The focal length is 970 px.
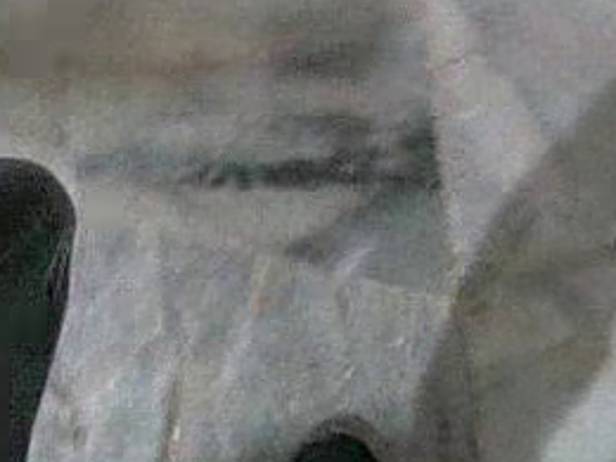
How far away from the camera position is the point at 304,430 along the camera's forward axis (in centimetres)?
65.5

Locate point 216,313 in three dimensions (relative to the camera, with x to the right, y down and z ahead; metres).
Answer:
(-0.061, 0.055, 0.660)

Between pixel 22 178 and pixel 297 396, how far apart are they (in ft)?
1.88

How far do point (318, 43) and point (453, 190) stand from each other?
14.3cm

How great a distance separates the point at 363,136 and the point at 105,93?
184 millimetres

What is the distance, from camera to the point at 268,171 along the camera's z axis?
2.214 feet

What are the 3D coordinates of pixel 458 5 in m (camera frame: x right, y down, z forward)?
(0.111, -0.166, 0.702)

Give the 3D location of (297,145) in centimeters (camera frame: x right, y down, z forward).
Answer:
(-0.7, -6.0, 67.9)

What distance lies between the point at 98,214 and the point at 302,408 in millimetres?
190

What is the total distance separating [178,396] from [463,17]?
1.100 ft

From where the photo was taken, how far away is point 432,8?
70.0 cm

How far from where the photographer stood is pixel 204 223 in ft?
2.19

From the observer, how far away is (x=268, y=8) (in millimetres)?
692

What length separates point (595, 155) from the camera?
69.6cm

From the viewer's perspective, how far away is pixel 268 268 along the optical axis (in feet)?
2.19

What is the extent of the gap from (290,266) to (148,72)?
6.68 inches

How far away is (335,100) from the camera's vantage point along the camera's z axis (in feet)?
2.25

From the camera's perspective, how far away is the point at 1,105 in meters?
0.67
